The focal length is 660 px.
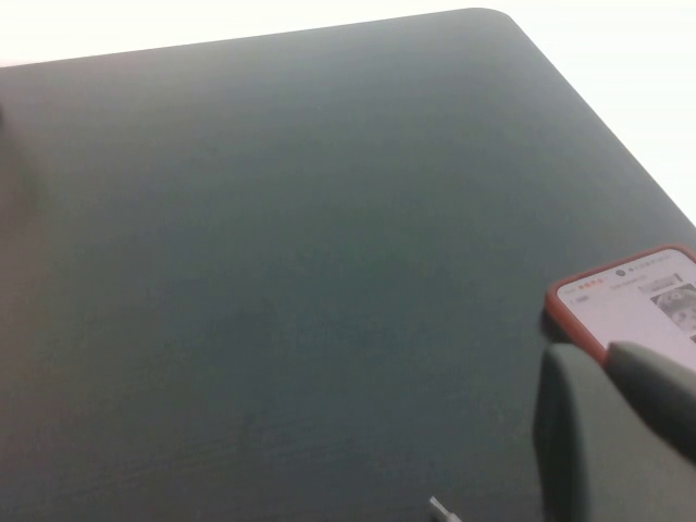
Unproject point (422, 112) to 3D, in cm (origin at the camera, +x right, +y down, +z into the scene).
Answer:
(5.7, -12.2, 49.7)

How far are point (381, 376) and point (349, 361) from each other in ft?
0.06

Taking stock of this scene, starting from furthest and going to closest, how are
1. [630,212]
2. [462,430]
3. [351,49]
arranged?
[351,49], [630,212], [462,430]

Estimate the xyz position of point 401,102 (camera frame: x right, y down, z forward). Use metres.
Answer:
(0.043, -0.133, 0.509)

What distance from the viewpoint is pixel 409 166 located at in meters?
0.44

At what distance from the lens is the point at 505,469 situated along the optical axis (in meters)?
0.27

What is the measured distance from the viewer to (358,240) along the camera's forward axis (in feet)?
1.27

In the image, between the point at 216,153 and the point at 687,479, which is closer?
the point at 687,479

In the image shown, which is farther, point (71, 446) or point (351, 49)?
point (351, 49)

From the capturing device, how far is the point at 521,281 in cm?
35.7

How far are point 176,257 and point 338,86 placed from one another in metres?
0.23

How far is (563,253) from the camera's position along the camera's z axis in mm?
373

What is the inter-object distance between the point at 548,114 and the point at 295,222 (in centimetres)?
21.9

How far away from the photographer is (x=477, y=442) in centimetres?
28.4

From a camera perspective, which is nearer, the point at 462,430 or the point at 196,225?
the point at 462,430

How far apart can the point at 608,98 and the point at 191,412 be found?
438 mm

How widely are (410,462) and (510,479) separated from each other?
4.1 cm

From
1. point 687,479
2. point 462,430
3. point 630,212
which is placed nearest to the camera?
point 687,479

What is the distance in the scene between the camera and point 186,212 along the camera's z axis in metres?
0.41

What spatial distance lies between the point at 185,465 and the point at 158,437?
0.80 inches

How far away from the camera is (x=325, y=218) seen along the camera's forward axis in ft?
1.32

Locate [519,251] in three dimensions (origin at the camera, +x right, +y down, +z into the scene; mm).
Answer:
(98, -13, 375)

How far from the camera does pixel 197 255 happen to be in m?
0.38
